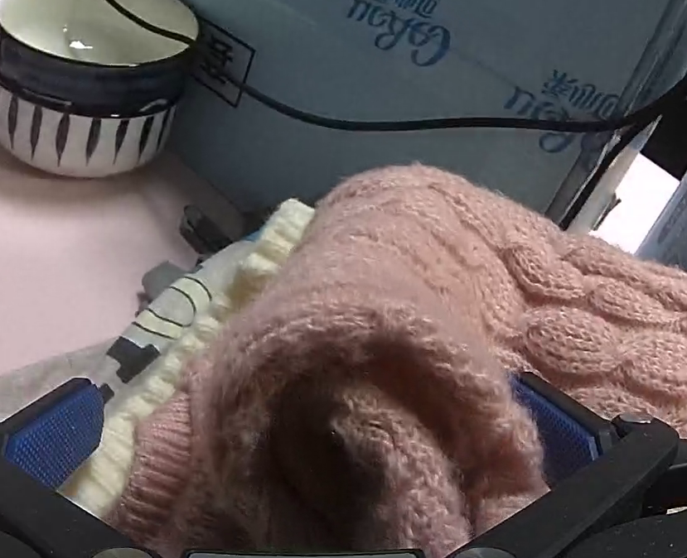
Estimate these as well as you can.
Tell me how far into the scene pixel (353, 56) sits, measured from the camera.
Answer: 263 millimetres
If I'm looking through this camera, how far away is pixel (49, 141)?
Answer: 266 millimetres
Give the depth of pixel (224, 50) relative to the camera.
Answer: 309 millimetres
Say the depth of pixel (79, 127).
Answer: 265 millimetres
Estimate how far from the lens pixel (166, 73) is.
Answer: 274 millimetres
